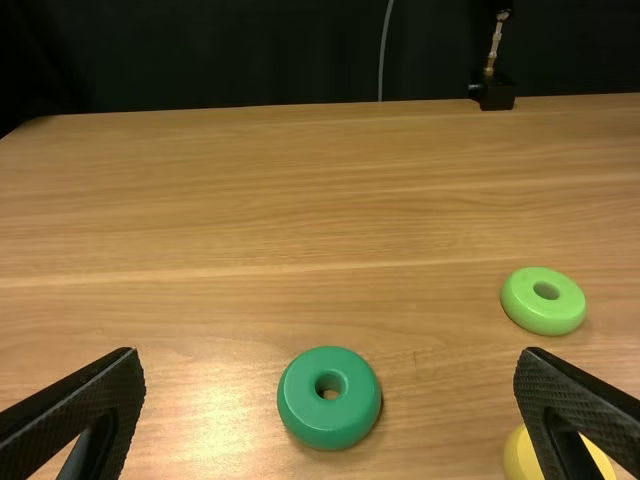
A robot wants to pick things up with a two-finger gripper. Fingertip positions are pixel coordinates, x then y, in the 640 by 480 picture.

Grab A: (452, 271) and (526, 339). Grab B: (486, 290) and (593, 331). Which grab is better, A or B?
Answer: B

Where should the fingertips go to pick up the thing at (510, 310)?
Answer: [[486, 283], [595, 333]]

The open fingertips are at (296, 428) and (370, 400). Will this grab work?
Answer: No

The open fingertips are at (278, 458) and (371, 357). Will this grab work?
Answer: Yes

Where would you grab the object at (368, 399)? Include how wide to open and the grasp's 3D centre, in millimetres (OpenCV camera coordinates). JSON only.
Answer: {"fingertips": [[260, 404], [396, 401]], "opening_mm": 78, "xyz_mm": [3, 94, 222]}

